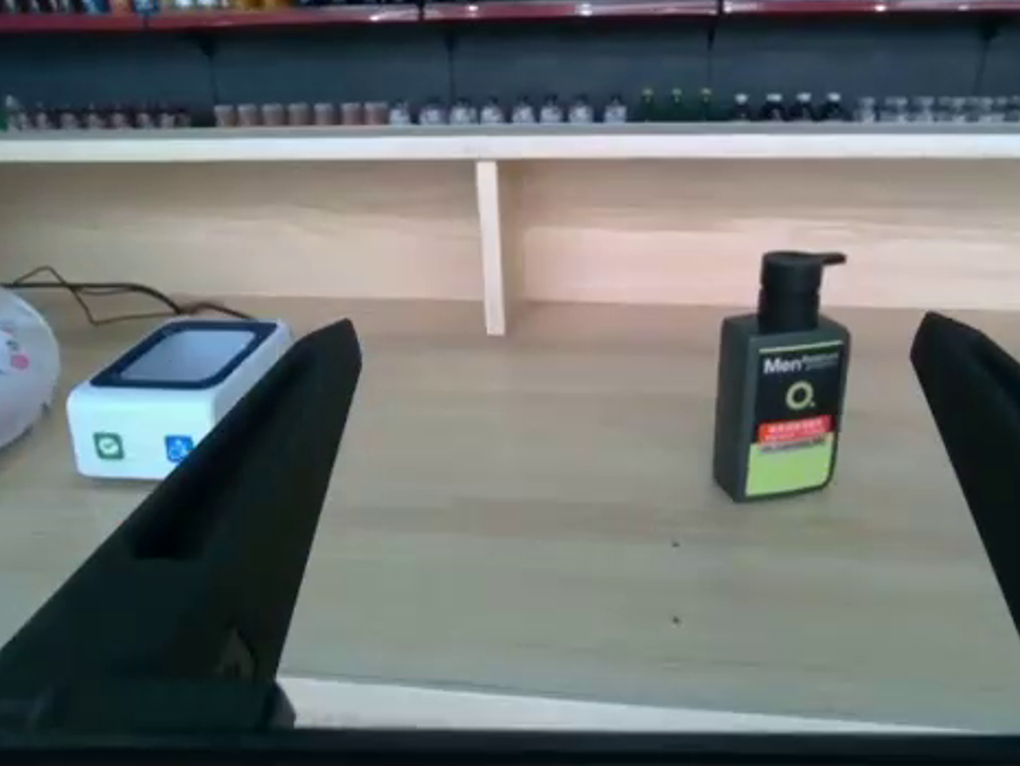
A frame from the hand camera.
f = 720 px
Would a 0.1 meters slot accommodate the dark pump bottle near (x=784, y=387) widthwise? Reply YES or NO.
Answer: YES
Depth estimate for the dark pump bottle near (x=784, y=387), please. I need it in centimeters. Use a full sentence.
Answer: Relative to the camera, the dark pump bottle near (x=784, y=387) sits at a depth of 36 centimeters.
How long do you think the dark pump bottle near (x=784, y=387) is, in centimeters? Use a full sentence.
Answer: The actual length of the dark pump bottle near (x=784, y=387) is close to 13 centimeters.
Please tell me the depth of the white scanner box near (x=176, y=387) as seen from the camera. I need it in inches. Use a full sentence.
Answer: The white scanner box near (x=176, y=387) lies at roughly 16 inches from the camera.
